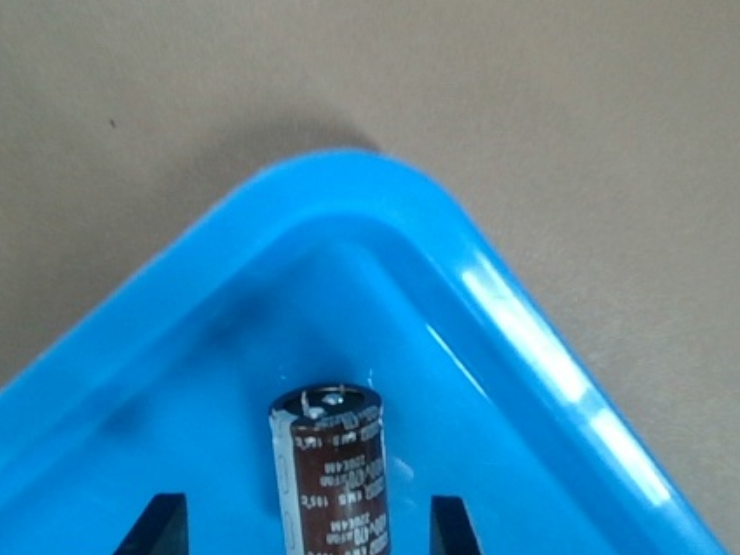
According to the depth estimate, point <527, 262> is 19.4 centimeters from the camera.
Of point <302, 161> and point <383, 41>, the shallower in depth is point <302, 161>.
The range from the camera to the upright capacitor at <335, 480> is 16.7 centimeters.
